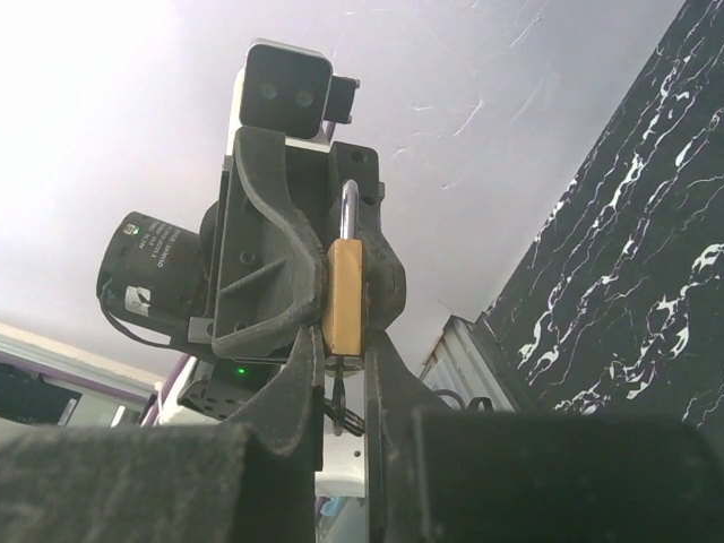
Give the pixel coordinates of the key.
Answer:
(338,391)

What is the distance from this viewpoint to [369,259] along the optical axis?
0.14m

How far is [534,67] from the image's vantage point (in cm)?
64.1

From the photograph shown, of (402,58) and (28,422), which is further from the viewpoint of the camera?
(28,422)

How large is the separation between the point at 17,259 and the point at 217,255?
0.59 metres

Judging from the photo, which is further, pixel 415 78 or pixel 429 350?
pixel 429 350

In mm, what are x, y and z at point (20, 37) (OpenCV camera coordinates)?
(-397, -272, 563)

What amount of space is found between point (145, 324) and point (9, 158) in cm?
49.1

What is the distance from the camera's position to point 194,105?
2.006 feet

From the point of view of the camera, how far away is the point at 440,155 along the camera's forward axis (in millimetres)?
672

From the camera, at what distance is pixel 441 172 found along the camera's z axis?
2.232 feet

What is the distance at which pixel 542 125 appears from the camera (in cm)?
67.0

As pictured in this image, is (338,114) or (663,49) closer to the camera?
(338,114)

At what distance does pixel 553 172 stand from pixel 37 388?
0.86 m

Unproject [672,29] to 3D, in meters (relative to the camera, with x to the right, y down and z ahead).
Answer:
(0.359, -0.279, 0.566)

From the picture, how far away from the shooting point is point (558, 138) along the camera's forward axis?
2.228 ft

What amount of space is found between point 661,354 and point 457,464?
1.504 ft

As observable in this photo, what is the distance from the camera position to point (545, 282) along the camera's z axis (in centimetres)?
59.8
